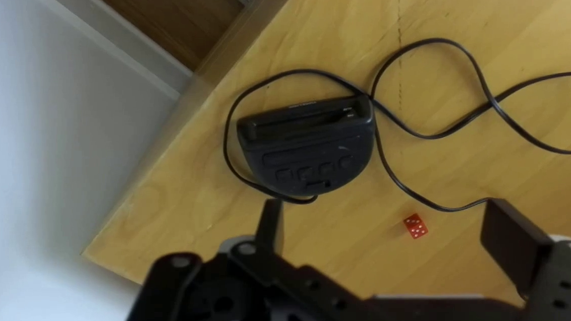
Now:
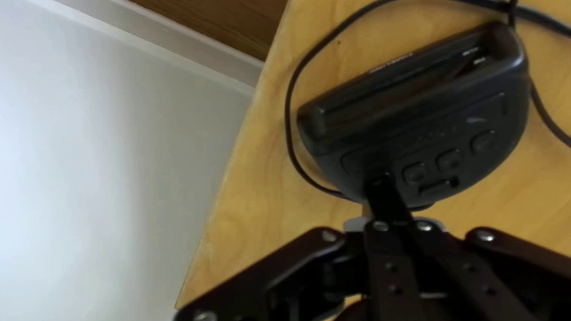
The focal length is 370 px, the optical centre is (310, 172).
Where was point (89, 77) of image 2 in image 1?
[5, 30]
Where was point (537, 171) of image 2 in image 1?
[369, 197]
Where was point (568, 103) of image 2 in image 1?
[391, 159]
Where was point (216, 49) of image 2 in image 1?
[140, 39]
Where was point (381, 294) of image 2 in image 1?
on the gripper
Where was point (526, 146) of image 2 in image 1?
[365, 180]
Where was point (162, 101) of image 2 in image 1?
[79, 75]
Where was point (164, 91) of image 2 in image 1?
[83, 66]
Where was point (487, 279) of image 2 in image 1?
on the gripper
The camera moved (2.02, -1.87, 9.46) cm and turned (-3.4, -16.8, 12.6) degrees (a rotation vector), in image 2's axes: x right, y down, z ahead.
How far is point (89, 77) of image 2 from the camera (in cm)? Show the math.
In image 1: (5, 30)
Lens distortion: small
Without the rotation = (5, 30) rotated by (3.4, 16.8, -12.6) degrees = (131, 80)
Disparity in x = 131 - 89 = 42 px
Pixels from centre = 131 - 310 = -179 px
Depth = (focal length · move right - pixels from centre · move ahead) / disparity = (370 · 2.02 - (-179) · 9.46) / 42 = (747.4 - (-1693.34)) / 42 = 2440.74 / 42 = 58.1 cm
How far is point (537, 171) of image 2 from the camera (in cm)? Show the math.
In image 1: (369, 197)
Lens distortion: small
Without the rotation = (369, 197) rotated by (3.4, 16.8, -12.6) degrees = (490, 149)
Disparity in x = 490 - 537 = -47 px
Pixels from centre = 490 - 310 = 180 px
Depth = (focal length · move right - pixels from centre · move ahead) / disparity = (370 · 2.02 - 180 · 9.46) / (-47) = (747.4 - 1702.8) / (-47) = -955.4 / (-47) = 20.3 cm
